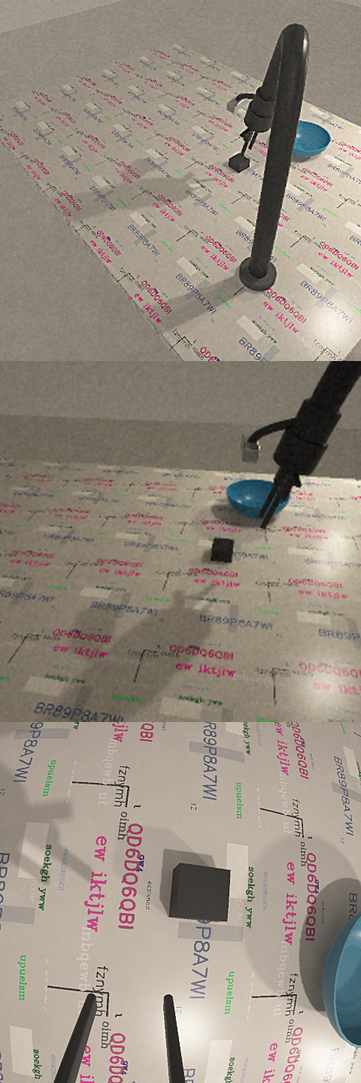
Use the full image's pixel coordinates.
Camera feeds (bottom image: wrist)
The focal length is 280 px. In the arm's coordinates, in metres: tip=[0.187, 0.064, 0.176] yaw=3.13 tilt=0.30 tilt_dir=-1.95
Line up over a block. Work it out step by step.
Block: pixel (200, 893)
Spot straight below the gripper: (125, 963)
Gap right in the image ~ 0.066 m
Gap up in the image ~ 0.066 m
Image right, in the arm's axes = (cos(yaw), sin(yaw)) = (cos(3.13), sin(3.13)) = (-1.000, 0.012)
Image up, in the arm's axes = (-sin(yaw), cos(yaw)) = (-0.012, -1.000)
Move = gap right * image right + gap up * image up = 0.066 * (-1.000, 0.012) + 0.066 * (-0.012, -1.000) = (-0.067, -0.065) m
Goal = tip + move = (0.187, 0.064) + (-0.067, -0.065) = (0.120, -0.001) m
Length of the move = sqrt((-0.067)**2 + (-0.065)**2) = 0.093 m
Lined up already (within 0.02 m)? 0.093 >= 0.02, so no
